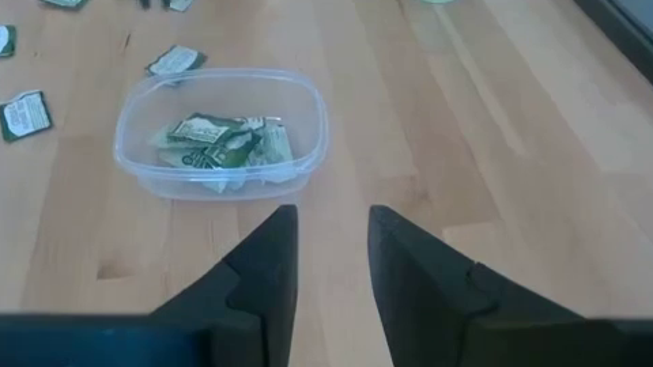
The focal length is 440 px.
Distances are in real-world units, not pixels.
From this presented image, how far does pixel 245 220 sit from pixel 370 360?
121mm

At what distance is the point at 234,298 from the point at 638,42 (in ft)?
1.664

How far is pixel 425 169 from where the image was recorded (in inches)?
13.69

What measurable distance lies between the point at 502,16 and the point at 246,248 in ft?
1.567

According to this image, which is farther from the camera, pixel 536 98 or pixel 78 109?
pixel 536 98

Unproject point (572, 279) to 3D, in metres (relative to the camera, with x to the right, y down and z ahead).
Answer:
(0.158, 0.062, 0.303)

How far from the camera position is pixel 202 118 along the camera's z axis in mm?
335

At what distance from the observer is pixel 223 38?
427 mm

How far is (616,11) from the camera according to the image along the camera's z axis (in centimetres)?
46.6

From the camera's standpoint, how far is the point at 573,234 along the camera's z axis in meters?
0.323

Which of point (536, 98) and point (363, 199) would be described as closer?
point (363, 199)

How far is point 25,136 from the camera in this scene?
0.339m

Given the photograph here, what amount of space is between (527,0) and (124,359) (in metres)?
0.559

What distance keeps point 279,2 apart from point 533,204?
32.1 centimetres

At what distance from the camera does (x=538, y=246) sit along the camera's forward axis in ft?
1.034

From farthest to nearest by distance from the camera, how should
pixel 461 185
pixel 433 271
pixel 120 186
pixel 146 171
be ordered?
pixel 461 185 → pixel 120 186 → pixel 146 171 → pixel 433 271

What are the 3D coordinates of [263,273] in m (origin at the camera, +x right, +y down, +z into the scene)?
(-0.010, 0.014, 0.070)

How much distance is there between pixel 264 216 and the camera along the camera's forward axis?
0.312 metres

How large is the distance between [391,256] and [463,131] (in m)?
0.309

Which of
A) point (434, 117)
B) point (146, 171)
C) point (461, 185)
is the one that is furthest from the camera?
point (434, 117)

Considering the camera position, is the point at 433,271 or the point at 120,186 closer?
the point at 433,271

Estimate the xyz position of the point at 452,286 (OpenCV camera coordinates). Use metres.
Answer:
(0.019, 0.015, 0.069)

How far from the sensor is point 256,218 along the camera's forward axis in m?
0.311
